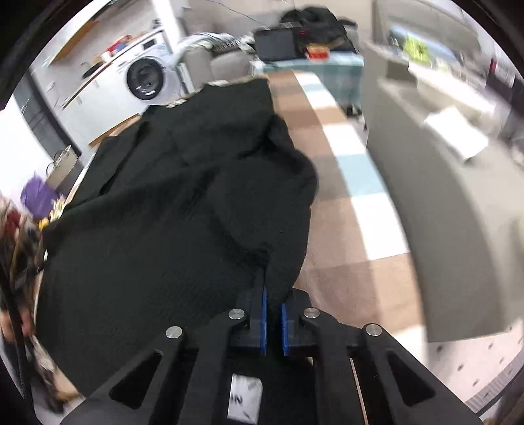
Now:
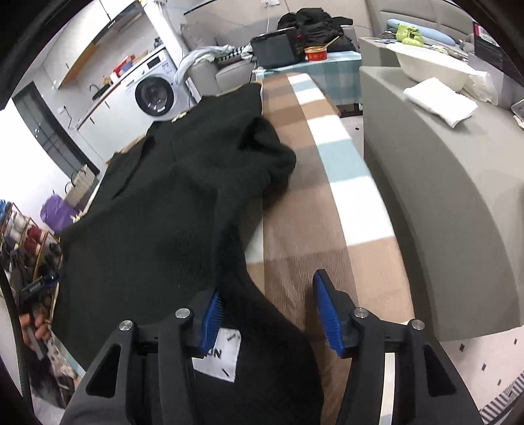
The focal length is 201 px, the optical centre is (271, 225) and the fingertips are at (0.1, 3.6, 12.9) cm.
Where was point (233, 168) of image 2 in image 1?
[247, 170]
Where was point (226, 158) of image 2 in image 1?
[238, 158]
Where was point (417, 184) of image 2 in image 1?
[423, 202]
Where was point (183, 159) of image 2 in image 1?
[186, 152]
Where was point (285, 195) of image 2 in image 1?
[309, 207]
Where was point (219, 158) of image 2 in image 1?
[230, 156]
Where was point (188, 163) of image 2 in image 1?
[192, 158]
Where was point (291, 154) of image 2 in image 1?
[311, 164]
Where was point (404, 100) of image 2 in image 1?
[421, 127]
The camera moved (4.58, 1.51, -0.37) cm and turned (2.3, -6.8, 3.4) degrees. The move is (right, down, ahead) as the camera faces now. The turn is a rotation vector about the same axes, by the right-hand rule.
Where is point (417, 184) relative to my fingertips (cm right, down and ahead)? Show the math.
Same point in image 1: (423, 202)
Lens distortion: too large to triangulate
Depth ≈ 18.5 cm
Right of the camera ≈ 17.1 cm
Down from the camera ≈ -4.7 cm
From the fingertips = (right, down, depth) − fingertips = (17.1, -4.7, 18.5) − (0.1, 3.6, 12.9) = (17.0, -8.3, 5.6) cm
Would closing now pinch that exact spot? no
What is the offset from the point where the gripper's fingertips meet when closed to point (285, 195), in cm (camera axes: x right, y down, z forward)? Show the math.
Same point in image 1: (309, 207)
Lens distortion: small
With the camera's turn undone = (309, 207) rotated by (-2.3, 6.8, -3.4) degrees = (333, 212)
Parallax in x = 333 − 285 = 48 px
Pixels from centre = 333 − 271 = 62 px
Depth = (focal length × move right − pixels from centre × move ahead) / parallax = (201 × 4.58 − 62 × (-0.37)) / 48 = (920.58 − (-22.94)) / 48 = 943.52 / 48 = 19.7 cm
Right of the camera = (x − centre x) × depth / focal length = (285 − 271) × 19.7 / 201 = 1.4 cm
Down from the camera = (y − centre y) × depth / focal length = (195 − 225) × 19.7 / 201 = -2.9 cm
From the fingertips = (right, down, depth) − fingertips = (1.4, -2.9, 19.7) − (0.1, 3.6, 12.9) = (1.3, -6.5, 6.8) cm
Would closing now pinch that exact spot? no
